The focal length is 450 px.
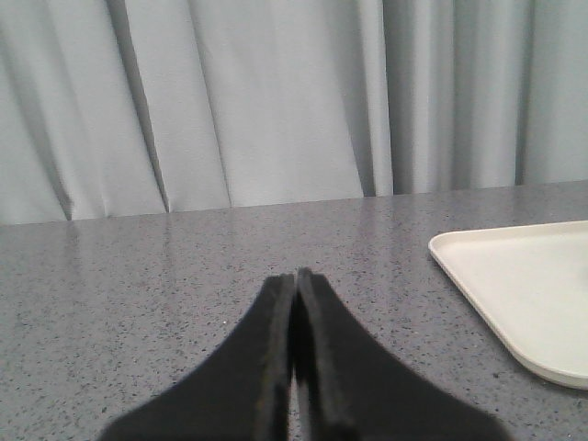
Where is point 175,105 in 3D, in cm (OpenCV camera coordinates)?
(-15.7, -12.5, 59.3)

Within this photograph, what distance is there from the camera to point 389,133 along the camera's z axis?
0.633 metres

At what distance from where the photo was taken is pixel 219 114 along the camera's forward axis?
0.620 m

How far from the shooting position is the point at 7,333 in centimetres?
35.0

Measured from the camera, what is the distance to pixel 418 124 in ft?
2.070

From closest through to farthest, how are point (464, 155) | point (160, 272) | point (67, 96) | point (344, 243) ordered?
1. point (160, 272)
2. point (344, 243)
3. point (67, 96)
4. point (464, 155)

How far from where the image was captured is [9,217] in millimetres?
643

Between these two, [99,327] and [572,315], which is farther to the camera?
[99,327]

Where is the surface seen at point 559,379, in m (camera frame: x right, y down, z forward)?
(0.141, 0.095, 0.241)

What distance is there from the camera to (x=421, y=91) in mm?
617

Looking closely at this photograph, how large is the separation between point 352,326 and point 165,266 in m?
0.397

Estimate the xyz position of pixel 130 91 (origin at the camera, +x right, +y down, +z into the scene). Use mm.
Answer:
(-219, -145, 605)

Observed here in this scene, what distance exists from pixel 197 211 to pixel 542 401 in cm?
48.3

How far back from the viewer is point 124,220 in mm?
618

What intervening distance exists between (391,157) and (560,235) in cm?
26.6

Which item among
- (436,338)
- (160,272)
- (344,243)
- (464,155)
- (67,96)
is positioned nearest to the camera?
(436,338)

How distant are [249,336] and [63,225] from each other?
61.8 centimetres

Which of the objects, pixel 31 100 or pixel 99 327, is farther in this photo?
pixel 31 100

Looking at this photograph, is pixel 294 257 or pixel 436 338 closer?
pixel 436 338

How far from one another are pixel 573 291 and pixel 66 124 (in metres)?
0.607

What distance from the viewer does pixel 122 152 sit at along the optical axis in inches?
24.17

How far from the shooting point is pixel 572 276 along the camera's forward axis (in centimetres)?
35.9

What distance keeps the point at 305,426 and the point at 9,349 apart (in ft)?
1.053
